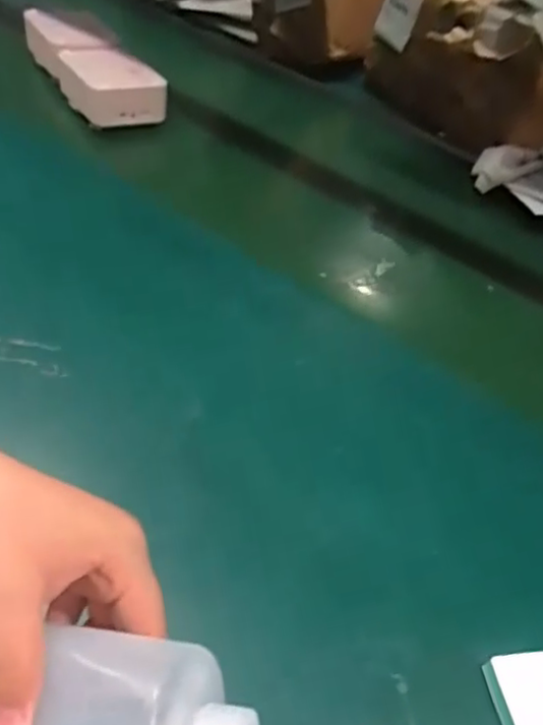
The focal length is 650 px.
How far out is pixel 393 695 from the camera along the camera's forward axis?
372 mm

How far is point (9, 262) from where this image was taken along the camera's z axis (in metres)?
1.065

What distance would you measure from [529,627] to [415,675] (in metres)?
0.095

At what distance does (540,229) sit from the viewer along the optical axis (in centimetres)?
81.7

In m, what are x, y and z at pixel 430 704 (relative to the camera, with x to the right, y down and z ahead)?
(0.096, 0.213, 0.369)

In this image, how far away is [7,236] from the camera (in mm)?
1036

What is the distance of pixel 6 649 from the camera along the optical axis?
0.239 metres

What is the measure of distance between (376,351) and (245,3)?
0.724 metres

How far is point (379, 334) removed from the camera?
2.101 feet

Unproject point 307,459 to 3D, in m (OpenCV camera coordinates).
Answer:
(0.027, 0.085, 0.511)

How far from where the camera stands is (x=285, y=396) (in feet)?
1.842

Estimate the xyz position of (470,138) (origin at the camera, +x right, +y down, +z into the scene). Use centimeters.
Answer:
(25.4, -27.0, 92.5)

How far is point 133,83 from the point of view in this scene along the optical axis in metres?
0.849

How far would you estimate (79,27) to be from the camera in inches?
36.99
